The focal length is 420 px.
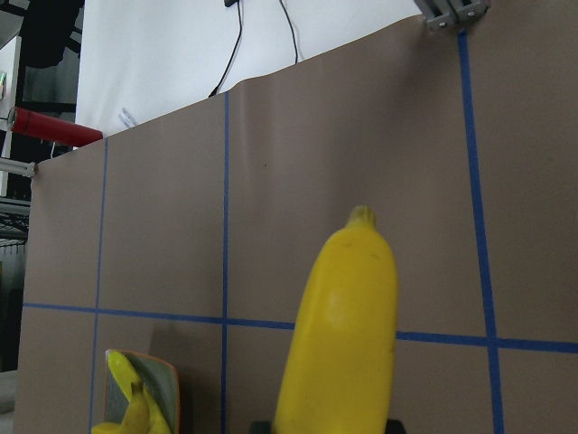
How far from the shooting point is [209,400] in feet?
2.233

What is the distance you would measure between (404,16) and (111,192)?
2.288 feet

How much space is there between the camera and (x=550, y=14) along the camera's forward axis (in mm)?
439

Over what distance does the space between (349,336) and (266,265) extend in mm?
507

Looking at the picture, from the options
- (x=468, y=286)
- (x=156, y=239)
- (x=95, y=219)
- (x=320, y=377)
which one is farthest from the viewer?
(x=95, y=219)

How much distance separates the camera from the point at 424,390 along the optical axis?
475mm

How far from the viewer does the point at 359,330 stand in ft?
0.448

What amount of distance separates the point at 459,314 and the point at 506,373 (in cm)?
7.2

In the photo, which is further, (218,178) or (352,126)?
(218,178)

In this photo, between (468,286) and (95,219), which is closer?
(468,286)

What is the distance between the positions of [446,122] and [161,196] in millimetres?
554

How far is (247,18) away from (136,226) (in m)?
0.497

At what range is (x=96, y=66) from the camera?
127.2 centimetres

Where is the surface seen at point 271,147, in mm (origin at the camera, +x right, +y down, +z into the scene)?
(-28, -107, 660)

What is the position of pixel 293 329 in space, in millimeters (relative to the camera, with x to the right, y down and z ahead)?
(5, 163, 595)

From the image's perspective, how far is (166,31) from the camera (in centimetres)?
106.4

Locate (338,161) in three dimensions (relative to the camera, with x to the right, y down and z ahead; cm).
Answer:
(6.8, -7.5, 58.1)

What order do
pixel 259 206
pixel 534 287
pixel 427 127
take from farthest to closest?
pixel 259 206 > pixel 427 127 > pixel 534 287

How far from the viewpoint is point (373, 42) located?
566mm

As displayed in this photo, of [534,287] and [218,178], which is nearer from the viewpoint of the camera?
[534,287]

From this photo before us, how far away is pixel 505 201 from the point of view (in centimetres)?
44.6

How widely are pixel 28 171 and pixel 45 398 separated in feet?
2.018

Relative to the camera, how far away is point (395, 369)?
0.498 m
